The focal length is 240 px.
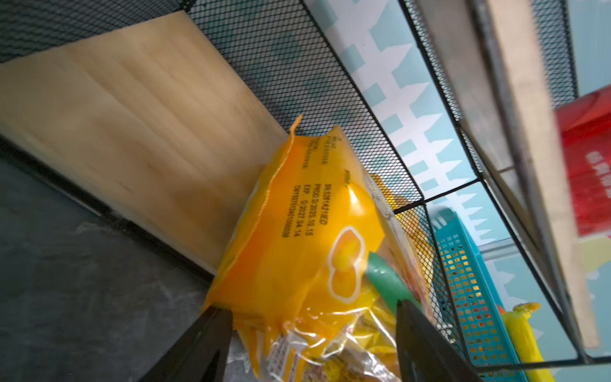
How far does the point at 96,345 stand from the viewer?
102 millimetres

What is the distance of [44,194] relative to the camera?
10.3 cm

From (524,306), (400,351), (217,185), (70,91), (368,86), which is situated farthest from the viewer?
(524,306)

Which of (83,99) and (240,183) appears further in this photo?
(240,183)

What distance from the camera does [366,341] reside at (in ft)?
0.345

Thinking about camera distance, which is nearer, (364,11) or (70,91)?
(70,91)

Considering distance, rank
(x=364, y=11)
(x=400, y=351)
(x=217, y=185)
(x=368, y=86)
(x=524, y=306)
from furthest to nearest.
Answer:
(x=524, y=306) > (x=368, y=86) > (x=364, y=11) > (x=217, y=185) > (x=400, y=351)

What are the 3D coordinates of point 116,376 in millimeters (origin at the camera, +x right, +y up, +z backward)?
(-76, -69, -104)

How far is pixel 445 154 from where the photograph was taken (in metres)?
0.410

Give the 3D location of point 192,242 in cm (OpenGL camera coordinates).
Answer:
(-6.1, -2.6, -13.4)

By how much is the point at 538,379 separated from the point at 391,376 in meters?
0.416

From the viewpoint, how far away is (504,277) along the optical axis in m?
0.635

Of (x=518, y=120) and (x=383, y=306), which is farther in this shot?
(x=383, y=306)

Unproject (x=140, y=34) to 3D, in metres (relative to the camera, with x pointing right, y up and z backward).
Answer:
(-0.104, 0.092, -0.149)

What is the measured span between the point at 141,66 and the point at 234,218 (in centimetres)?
10.2

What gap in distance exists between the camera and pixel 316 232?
9.8 cm

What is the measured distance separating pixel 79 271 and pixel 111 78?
0.089 m

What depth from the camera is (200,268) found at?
0.140m

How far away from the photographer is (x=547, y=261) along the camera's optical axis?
4.20 inches

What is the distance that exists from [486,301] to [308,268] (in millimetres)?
475

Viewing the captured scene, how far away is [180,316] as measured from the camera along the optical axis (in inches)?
5.07

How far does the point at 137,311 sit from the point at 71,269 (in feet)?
0.102
